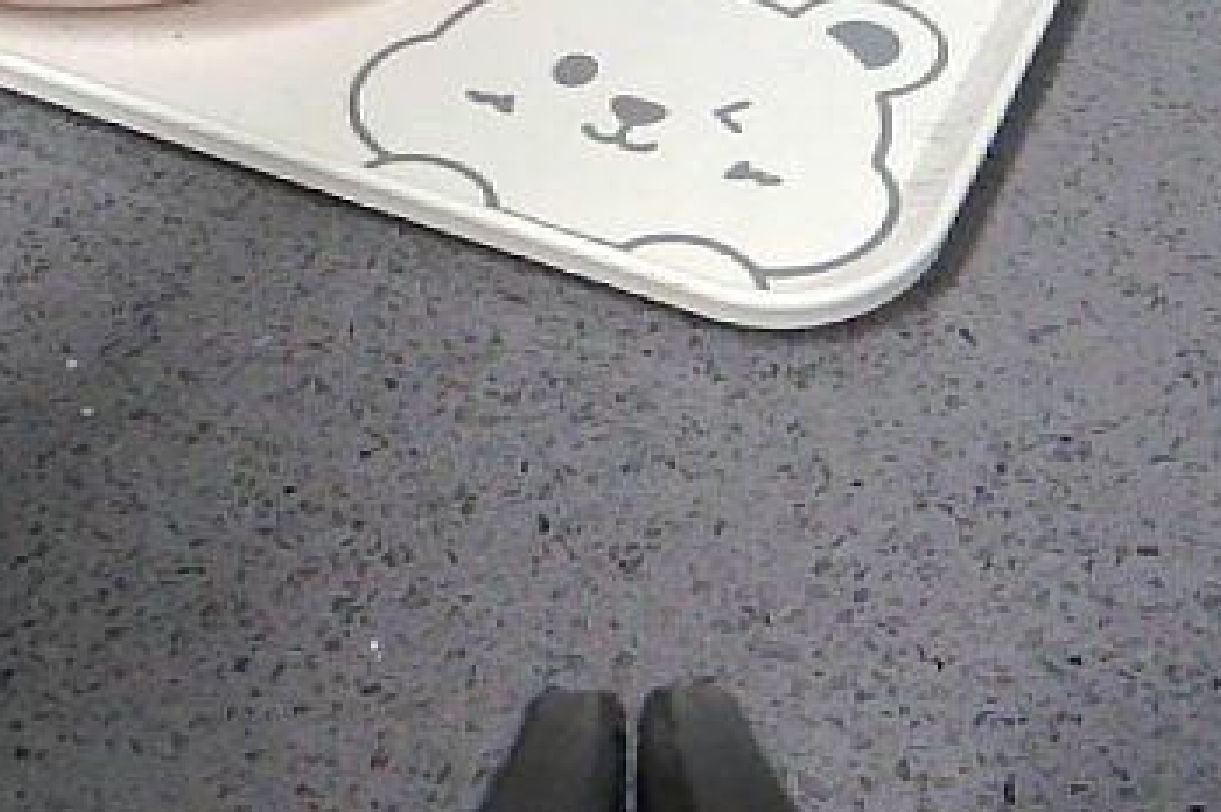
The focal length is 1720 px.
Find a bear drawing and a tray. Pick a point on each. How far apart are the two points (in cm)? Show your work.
Bear drawing: at (610, 99), depth: about 35.4 cm
Tray: at (694, 57), depth: about 36.2 cm
Gap in the image plane: about 2.0 cm
Depth gap = 36.2 - 35.4 = 0.8 cm
Straight-line distance = sqrt(gap in the image plane^2 + depth gap^2) = sqrt(2.0^2 + 0.8^2) = 2.2 cm
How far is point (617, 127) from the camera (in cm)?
34.8
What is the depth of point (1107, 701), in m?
0.259
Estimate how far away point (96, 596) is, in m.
0.272
